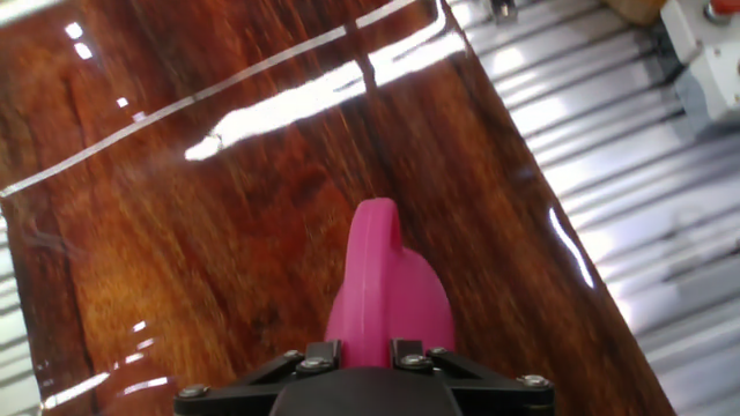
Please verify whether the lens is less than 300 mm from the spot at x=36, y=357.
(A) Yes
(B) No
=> B
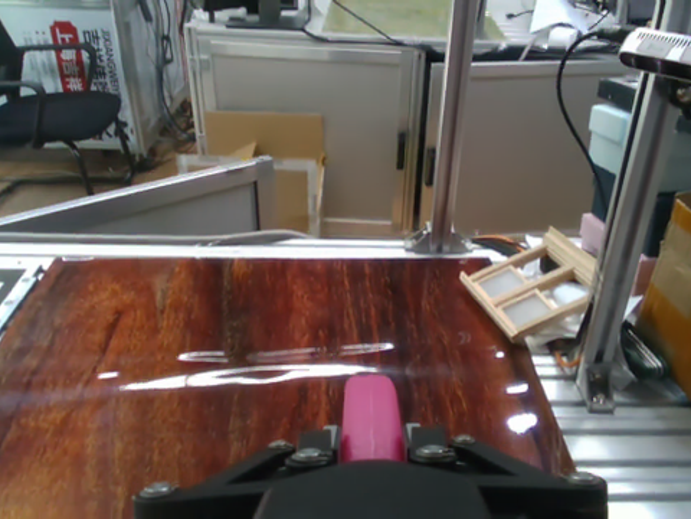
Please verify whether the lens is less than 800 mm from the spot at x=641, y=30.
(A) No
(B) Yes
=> B
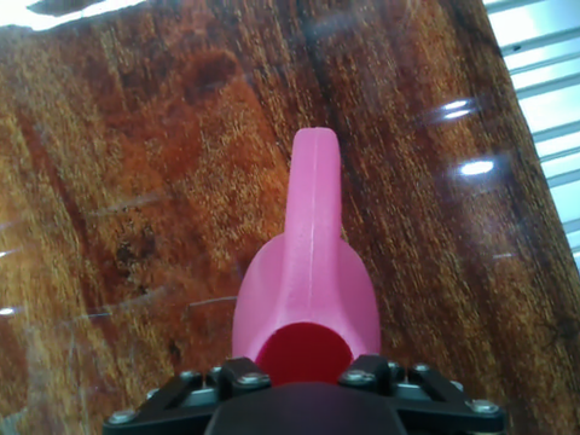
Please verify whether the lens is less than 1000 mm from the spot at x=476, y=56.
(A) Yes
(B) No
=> A
